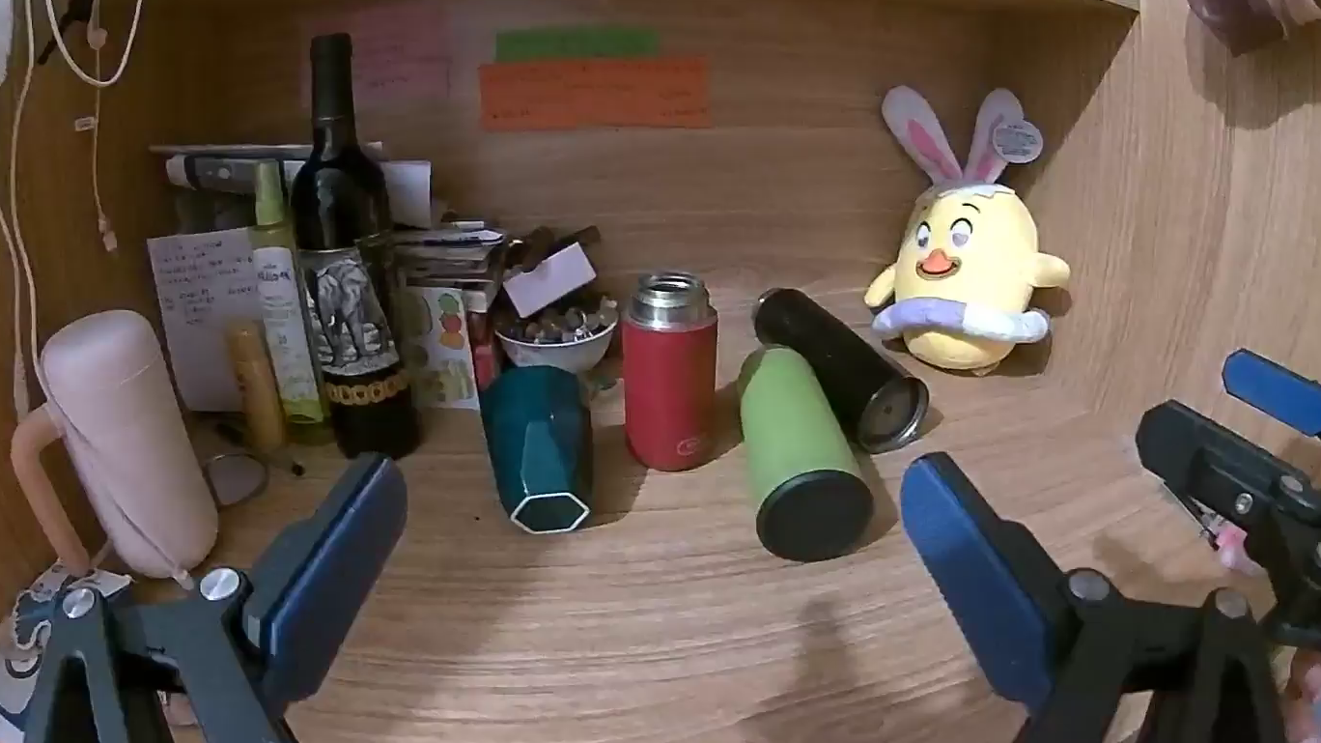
Operator: Which direction on screen, down or up, brings the red flask to the teal cup?
Robot: down
Operator: If someone dragged the white bowl at (x=592, y=347) to the dark wine bottle, would that drag bring the object closer to the camera or farther from it?
Robot: closer
Operator: Is the width of the red flask larger than 5 in?
Robot: No.
Operator: width of the teal cup less than 1 in?
Robot: No.
Operator: Going by the image alone, is the dark wine bottle on the right or the left of the white bowl at (x=592, y=347)?
Robot: left
Operator: If the robot picked up the dark wine bottle, would it need to carry it left or right to reach the red flask?
Robot: right
